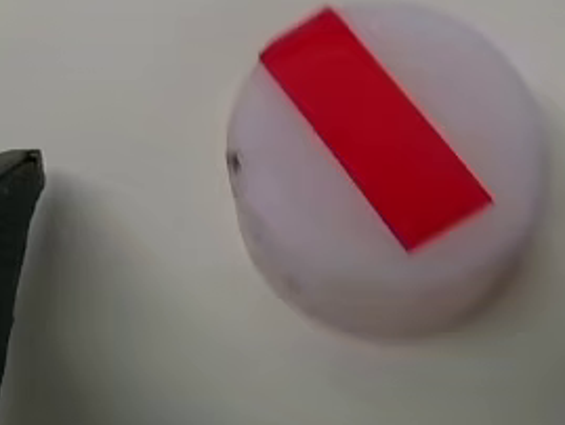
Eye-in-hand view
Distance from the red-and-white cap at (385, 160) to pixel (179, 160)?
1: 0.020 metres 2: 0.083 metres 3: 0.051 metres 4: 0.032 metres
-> 4
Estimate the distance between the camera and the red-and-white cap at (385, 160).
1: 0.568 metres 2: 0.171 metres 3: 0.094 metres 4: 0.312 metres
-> 3
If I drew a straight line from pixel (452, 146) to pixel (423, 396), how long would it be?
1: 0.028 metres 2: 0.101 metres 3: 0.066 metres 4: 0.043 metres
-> 1
